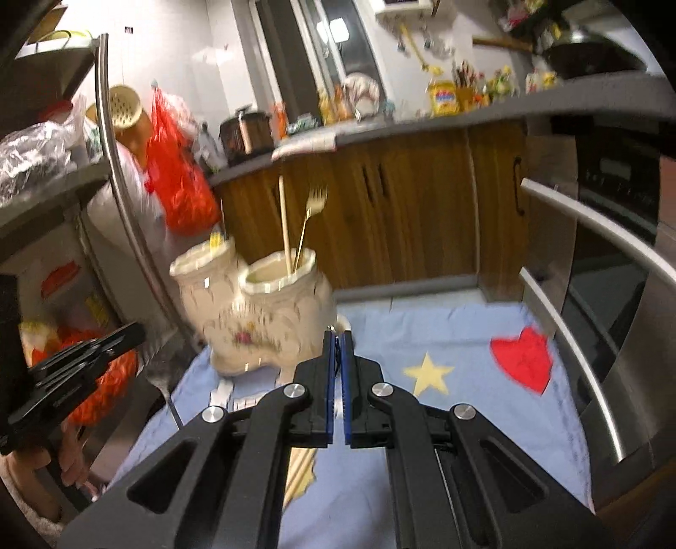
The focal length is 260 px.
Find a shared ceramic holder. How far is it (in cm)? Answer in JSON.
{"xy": [258, 313], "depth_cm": 23.5}
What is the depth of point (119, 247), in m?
0.592
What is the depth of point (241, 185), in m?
1.085
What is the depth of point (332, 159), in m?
0.964
